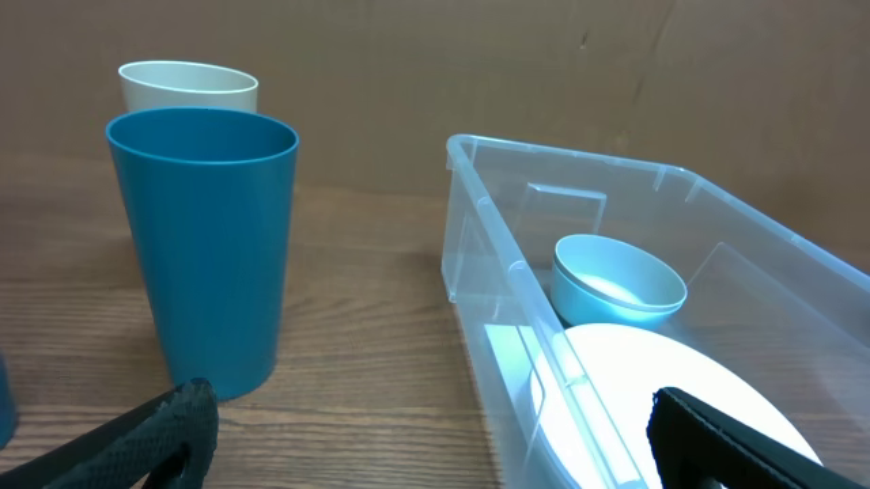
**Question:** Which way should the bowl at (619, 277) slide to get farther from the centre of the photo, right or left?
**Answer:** right

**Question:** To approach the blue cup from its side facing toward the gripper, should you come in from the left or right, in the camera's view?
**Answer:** right

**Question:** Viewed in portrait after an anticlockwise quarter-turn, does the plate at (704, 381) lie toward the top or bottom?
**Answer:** top

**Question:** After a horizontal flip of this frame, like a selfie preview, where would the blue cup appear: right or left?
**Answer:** right

